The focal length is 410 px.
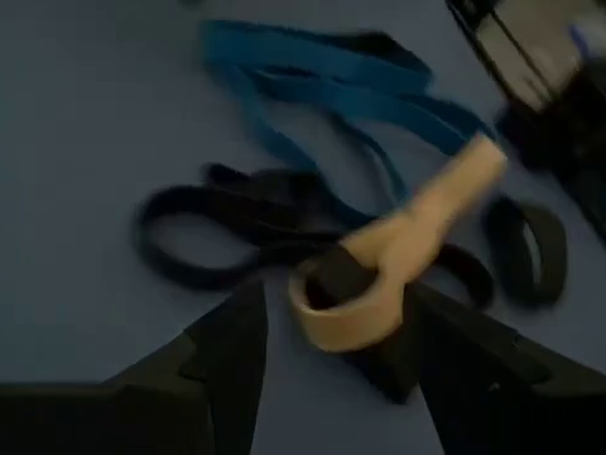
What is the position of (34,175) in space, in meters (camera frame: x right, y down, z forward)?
(-0.106, -0.021, 0.160)

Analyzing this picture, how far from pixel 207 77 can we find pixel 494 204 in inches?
6.74

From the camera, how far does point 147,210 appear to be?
153 millimetres

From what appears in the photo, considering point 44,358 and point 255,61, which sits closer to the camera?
point 44,358

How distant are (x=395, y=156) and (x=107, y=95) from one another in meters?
0.15

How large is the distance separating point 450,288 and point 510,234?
0.05 metres

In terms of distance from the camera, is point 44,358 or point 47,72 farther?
point 47,72

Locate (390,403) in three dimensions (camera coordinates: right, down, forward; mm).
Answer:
(31, 63, 145)

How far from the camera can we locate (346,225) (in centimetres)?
18.1

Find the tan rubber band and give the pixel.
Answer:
[399,253]

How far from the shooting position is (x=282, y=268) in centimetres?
16.2

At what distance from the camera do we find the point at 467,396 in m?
0.07

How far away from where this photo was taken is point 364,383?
14.6 centimetres

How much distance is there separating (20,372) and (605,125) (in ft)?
1.01

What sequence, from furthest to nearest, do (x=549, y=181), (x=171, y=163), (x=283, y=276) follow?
(x=549, y=181) > (x=171, y=163) > (x=283, y=276)

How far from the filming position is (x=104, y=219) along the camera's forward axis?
0.517 feet

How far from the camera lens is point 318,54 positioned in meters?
0.23

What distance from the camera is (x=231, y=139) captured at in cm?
20.3
